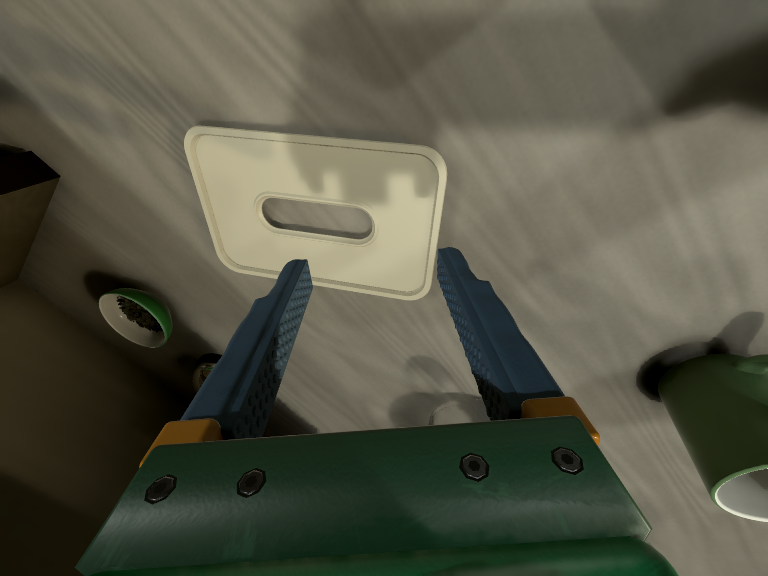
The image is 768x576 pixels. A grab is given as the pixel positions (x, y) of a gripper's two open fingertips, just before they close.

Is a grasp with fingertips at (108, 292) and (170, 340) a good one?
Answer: Yes

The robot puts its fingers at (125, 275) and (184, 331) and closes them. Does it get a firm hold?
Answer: Yes

